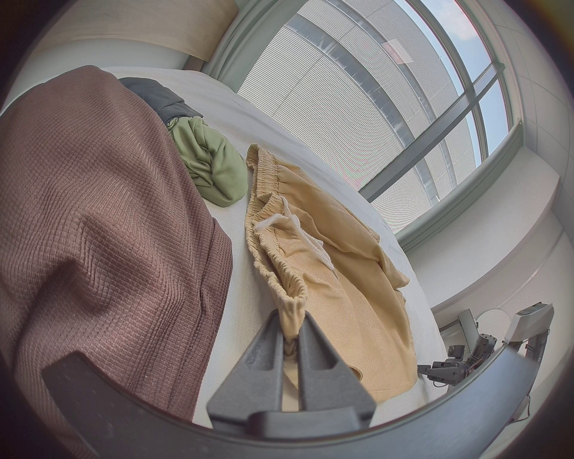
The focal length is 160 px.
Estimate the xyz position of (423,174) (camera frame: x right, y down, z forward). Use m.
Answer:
(1.309, -0.529, 1.144)

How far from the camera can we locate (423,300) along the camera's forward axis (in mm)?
641

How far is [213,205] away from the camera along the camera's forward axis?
6.18 inches

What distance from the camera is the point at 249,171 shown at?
22.9 cm

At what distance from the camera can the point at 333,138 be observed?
3.435ft

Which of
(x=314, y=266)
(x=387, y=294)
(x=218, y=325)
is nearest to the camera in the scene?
(x=218, y=325)

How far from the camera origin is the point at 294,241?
15.3cm

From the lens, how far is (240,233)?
0.525 ft

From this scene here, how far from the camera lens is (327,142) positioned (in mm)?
1073

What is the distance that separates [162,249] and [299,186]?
0.170 meters

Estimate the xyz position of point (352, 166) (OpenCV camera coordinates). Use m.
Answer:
(0.560, -0.548, 1.217)

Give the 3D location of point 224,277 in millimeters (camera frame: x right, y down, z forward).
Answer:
(-49, 37, 113)

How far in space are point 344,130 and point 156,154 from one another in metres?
1.265

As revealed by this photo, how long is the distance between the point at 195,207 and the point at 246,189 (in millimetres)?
75

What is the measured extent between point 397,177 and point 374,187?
0.236 meters

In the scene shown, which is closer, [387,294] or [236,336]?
[236,336]

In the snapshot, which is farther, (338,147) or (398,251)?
(338,147)

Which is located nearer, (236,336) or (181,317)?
(181,317)

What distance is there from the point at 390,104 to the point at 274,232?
140.8cm

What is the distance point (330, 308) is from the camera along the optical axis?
0.437 feet

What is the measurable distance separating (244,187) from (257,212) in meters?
0.035

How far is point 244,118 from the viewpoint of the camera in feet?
1.329

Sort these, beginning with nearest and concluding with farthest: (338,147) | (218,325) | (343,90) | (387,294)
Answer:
(218,325)
(387,294)
(343,90)
(338,147)
